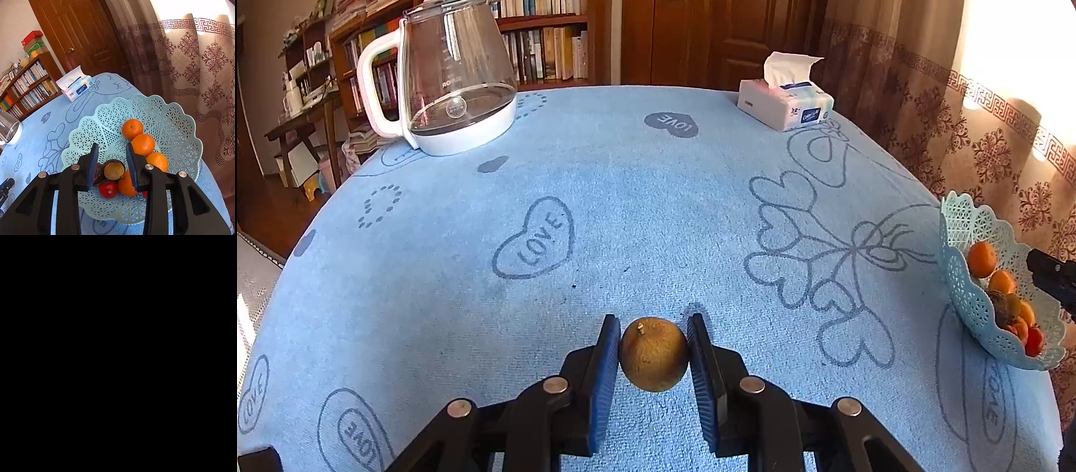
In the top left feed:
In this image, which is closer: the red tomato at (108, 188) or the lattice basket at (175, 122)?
Should be the red tomato.
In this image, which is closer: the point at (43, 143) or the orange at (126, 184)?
Should be the orange at (126, 184).
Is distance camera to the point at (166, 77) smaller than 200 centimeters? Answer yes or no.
Yes.
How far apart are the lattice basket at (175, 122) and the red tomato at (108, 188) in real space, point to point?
That's roughly 0.144 meters.
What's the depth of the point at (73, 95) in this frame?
I'd say 0.406 meters.
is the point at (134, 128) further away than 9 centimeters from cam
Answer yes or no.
Yes.
